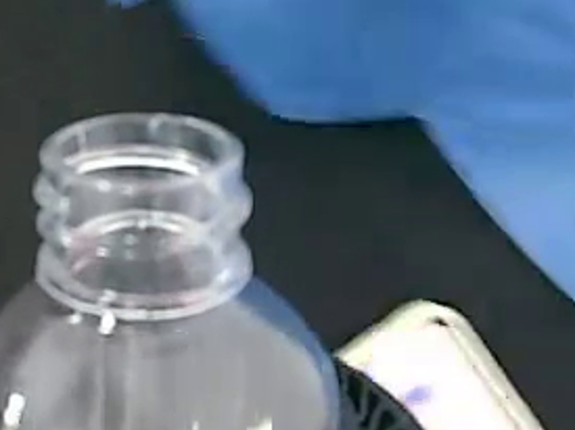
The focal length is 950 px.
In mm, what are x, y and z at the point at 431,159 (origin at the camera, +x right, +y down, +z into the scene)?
(42, -16, 282)

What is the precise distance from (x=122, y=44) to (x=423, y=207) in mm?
99

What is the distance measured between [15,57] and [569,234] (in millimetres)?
166

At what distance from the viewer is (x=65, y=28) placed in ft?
0.885

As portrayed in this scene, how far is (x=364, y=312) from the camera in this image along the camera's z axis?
272 mm

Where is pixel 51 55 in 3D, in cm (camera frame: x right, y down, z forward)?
(-6.7, -4.6, 26.8)

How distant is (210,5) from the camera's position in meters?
0.252

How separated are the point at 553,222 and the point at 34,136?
14.9cm

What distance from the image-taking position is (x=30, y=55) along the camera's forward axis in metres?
0.267

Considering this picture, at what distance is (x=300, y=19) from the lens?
9.53 inches

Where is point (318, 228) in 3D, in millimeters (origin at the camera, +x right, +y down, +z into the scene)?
(9, 4, 273)

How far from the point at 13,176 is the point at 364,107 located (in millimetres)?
99

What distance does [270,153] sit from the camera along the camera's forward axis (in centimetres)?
27.4

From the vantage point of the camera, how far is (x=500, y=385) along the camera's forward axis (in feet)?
0.897

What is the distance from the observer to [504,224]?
0.281m

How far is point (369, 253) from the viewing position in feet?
0.901

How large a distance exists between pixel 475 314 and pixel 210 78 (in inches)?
4.02
